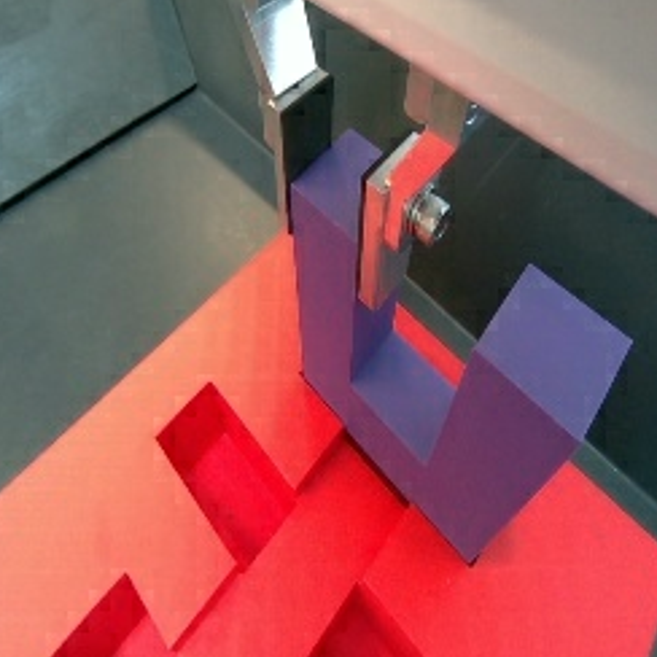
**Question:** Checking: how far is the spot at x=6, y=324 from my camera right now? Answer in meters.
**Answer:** 0.288 meters.

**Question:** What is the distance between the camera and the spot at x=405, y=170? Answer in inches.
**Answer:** Depth: 4.4 inches.

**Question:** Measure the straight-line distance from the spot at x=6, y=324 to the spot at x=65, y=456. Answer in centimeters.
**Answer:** 14.8 centimeters

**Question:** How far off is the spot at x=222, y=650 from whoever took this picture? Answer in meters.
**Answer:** Approximately 0.168 meters.

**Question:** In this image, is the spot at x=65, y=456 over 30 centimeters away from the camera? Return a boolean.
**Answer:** False

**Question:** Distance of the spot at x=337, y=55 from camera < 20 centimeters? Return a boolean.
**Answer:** False

